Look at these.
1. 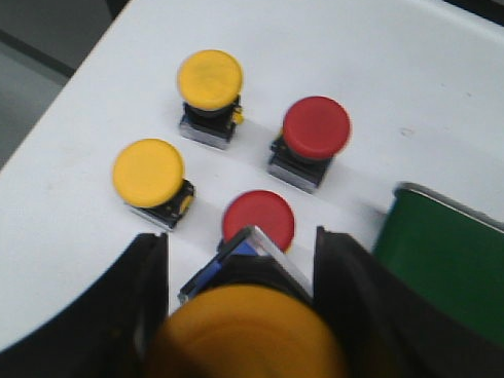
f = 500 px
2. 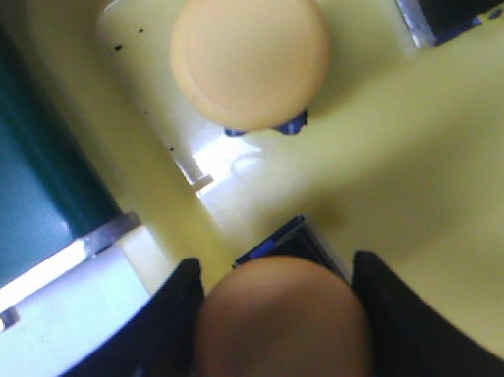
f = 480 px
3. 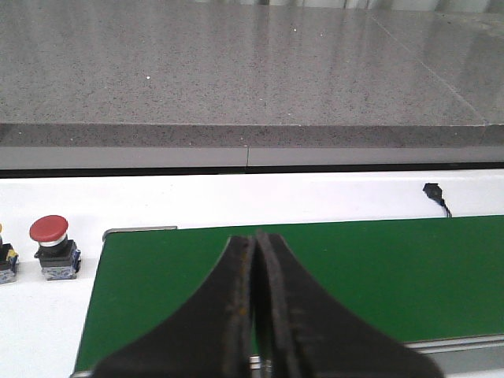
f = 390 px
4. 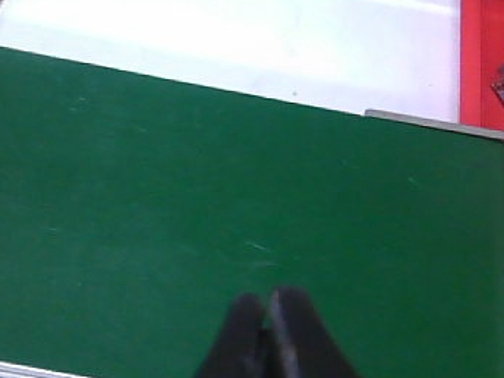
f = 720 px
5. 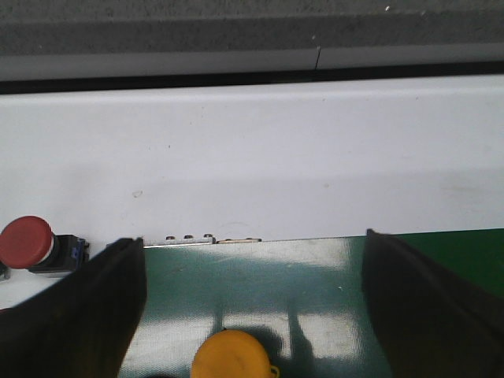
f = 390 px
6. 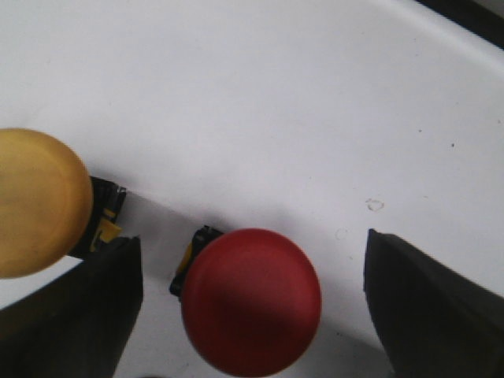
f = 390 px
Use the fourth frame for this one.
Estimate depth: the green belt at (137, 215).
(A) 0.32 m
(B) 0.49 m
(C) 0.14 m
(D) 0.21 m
(A) 0.32 m
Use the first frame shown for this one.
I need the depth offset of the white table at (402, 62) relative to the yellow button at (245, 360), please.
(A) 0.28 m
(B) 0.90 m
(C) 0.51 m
(A) 0.28 m
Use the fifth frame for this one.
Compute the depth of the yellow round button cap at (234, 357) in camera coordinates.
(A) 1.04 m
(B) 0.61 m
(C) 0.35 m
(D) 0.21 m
(D) 0.21 m
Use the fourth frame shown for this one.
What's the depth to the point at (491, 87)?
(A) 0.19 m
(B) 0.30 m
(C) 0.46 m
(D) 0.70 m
(C) 0.46 m
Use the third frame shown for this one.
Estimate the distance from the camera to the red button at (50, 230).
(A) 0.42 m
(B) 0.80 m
(A) 0.42 m
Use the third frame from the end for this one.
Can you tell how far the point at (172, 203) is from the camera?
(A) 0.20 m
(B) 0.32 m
(B) 0.32 m
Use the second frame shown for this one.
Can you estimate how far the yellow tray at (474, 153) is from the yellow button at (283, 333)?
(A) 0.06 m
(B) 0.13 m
(B) 0.13 m
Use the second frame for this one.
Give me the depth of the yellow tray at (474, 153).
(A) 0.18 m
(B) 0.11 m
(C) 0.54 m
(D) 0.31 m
(A) 0.18 m
